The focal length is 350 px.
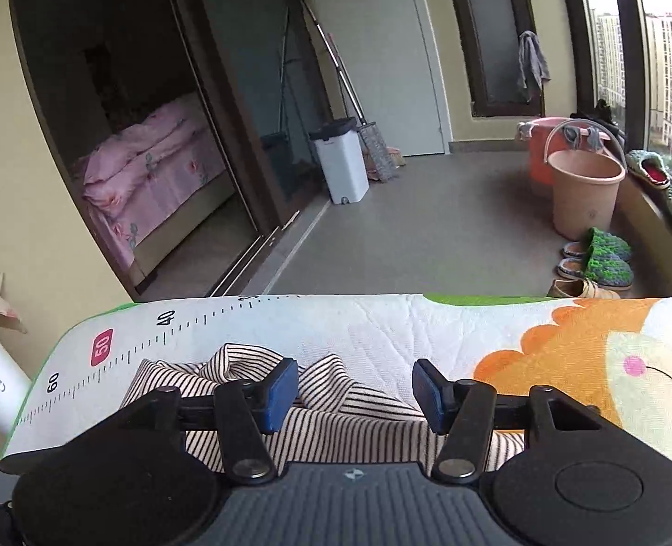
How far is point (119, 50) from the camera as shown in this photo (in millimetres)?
1395

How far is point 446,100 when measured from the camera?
1.751 m

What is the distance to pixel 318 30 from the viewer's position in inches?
63.20

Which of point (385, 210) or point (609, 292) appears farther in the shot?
point (385, 210)

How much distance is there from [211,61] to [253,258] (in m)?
0.809

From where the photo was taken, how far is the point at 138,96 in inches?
60.71

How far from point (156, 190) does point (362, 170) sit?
1.034 m

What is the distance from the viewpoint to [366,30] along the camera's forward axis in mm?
1588

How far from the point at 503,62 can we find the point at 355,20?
2.784 ft

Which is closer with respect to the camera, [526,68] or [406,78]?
[526,68]

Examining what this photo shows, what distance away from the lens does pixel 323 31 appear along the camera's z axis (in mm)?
1613

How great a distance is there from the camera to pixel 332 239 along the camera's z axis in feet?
4.814

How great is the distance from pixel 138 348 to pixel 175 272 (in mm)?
1391

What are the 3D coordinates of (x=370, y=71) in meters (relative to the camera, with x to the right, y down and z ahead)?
(0.180, -1.144, 1.735)

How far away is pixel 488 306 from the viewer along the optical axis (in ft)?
0.838

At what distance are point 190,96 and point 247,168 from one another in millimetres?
748

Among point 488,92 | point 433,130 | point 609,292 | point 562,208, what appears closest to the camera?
point 609,292

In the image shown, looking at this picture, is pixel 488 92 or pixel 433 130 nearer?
pixel 488 92

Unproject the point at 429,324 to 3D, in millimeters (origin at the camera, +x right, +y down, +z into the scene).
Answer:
(68, 37, 248)

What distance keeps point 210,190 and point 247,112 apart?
77.5 cm

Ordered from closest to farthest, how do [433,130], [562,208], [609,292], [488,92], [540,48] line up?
[609,292] → [562,208] → [540,48] → [488,92] → [433,130]

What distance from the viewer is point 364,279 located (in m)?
1.215

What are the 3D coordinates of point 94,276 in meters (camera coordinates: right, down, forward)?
(-0.560, 0.004, 0.666)
